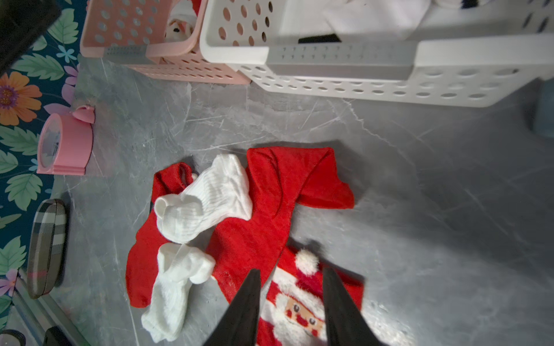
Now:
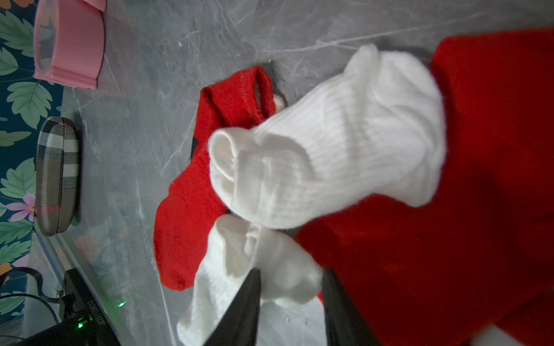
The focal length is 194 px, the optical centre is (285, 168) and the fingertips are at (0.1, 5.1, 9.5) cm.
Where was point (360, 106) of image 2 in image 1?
[218, 179]
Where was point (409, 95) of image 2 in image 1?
[233, 173]
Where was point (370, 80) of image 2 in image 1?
[224, 167]
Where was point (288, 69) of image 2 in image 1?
[199, 159]
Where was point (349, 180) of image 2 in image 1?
[210, 212]
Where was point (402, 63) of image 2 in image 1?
[234, 159]
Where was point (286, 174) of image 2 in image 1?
[188, 214]
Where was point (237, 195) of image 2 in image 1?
[163, 227]
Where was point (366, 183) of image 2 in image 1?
[216, 212]
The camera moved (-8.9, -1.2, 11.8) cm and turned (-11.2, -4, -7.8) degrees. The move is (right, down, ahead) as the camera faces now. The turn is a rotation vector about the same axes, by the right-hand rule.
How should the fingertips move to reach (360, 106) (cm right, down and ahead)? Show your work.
In image 1: (218, 179)
Lens distortion: small
Corrected for the turn = (218, 179) rotated by (11.2, 4, 7.8) degrees = (234, 133)
Shift in x = 234 - 360 = -126 px
Pixels from centre = 234 - 285 = -51 px
Depth = (focal length * move right - pixels from centre * move ahead) / shift = (194 * (-8.9) - (-51) * 11.8) / (-126) = (-1726.6 - (-601.8)) / (-126) = -1124.8 / (-126) = 8.9 cm
Right of the camera: about 3.5 cm
Down from the camera: about -2.7 cm
Offset = (right, down, depth) - fingertips = (3.5, -2.7, 8.9) - (0.1, 5.1, 9.5) = (3.4, -7.8, -0.6) cm
Would closing now pinch that exact spot? no
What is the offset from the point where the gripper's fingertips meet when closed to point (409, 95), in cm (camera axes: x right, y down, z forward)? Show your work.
In image 1: (233, 173)
Lens distortion: small
Corrected for the turn = (233, 173) rotated by (11.2, 4, 7.8) degrees = (249, 129)
Shift in x = 249 - 409 = -160 px
Pixels from centre = 249 - 285 = -36 px
Depth = (focal length * move right - pixels from centre * move ahead) / shift = (194 * (-8.9) - (-36) * 11.8) / (-160) = (-1726.6 - (-424.8)) / (-160) = -1301.8 / (-160) = 8.1 cm
Right of the camera: about 5.2 cm
Down from the camera: about -2.8 cm
Offset = (right, down, depth) - fingertips = (5.2, -2.8, 8.1) - (0.1, 5.1, 9.5) = (5.1, -7.9, -1.4) cm
Would closing now pinch that exact spot? no
